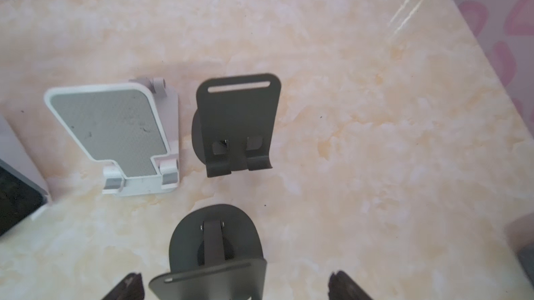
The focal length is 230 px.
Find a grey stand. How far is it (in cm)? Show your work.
Position in the image: (213, 281)
Opposite edges: (151, 288), (266, 262)
Apparent size = √((266 − 151)² + (288 − 262)²) = 118 px
Real size ≈ 5.7 cm
Depth = focal length × real size / apparent size = 230 × 5.7 / 118 = 11.1 cm
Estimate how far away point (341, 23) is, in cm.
29.8
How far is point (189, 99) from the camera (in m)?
0.255
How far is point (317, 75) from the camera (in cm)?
27.1
